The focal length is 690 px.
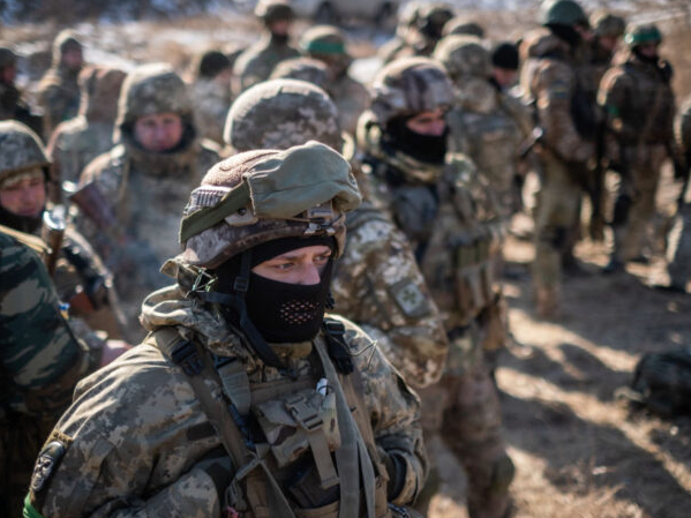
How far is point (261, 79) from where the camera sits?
8456 mm

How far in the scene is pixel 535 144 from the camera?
7994mm

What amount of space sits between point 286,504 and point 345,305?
4.92 ft

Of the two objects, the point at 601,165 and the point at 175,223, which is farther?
the point at 601,165

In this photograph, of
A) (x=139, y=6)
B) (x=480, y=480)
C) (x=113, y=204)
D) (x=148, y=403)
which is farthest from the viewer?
(x=139, y=6)

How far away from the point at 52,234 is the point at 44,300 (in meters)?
0.80

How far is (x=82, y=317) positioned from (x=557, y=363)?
4.82m

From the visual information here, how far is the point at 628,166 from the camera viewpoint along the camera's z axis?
868cm

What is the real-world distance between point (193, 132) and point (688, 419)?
4.59 metres

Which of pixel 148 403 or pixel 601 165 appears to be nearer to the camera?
pixel 148 403

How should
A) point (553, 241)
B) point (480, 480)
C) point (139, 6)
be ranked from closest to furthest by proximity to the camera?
point (480, 480)
point (553, 241)
point (139, 6)

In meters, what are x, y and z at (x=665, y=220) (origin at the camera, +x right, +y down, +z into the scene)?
(4.74, -0.56, 10.41)

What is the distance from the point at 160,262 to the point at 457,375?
239cm

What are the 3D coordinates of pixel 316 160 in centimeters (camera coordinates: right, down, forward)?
(-9, -29, 206)

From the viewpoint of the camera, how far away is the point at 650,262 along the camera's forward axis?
9562 mm

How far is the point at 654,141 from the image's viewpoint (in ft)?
28.3

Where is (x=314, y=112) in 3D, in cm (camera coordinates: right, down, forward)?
(-15, -69, 328)

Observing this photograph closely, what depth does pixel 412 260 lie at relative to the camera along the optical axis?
3.35 metres

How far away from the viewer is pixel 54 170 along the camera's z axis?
7.05 metres

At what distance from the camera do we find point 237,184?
2.06 meters

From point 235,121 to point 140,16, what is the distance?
1873cm

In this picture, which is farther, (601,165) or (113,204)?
(601,165)

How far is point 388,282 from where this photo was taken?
328cm
